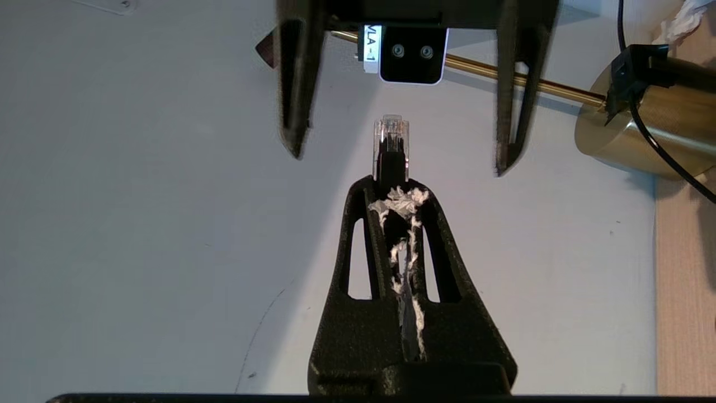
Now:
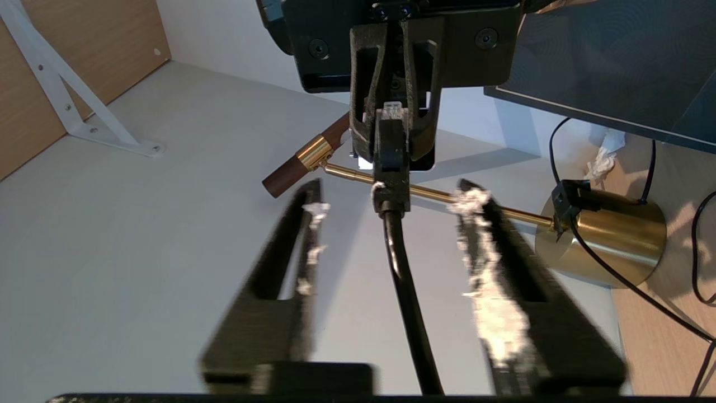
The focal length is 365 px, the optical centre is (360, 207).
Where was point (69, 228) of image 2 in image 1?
[38, 105]
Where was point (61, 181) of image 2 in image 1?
[17, 46]
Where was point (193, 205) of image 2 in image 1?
[177, 77]
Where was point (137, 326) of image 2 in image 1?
[131, 215]
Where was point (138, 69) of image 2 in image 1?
out of view
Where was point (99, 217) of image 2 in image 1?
[71, 92]
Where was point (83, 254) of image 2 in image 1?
[61, 136]
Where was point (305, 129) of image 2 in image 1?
out of view
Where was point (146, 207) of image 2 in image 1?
[123, 80]
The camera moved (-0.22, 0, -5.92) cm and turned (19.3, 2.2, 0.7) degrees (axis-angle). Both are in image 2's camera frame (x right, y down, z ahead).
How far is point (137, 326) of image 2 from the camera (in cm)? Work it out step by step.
Match in image 1: (131, 215)
Lens distortion: small
Corrected for the turn = (131, 215) rotated by (-19.3, -2.2, -0.7) degrees = (95, 349)
Disparity in x = 95 − 137 = -42 px
Pixels from centre = 95 − 360 = -265 px
Depth = (focal length × move right − pixels from centre × move ahead) ÷ disparity = (365 × (-0.22) − (-265) × (-5.92)) ÷ (-42) = (-80.3 − 1568.8) ÷ (-42) = -1649.1 ÷ (-42) = 39.3 cm
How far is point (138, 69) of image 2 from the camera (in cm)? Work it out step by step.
Match in image 1: out of view, so can't triangulate
Depth by eye ≈ 68.2 cm
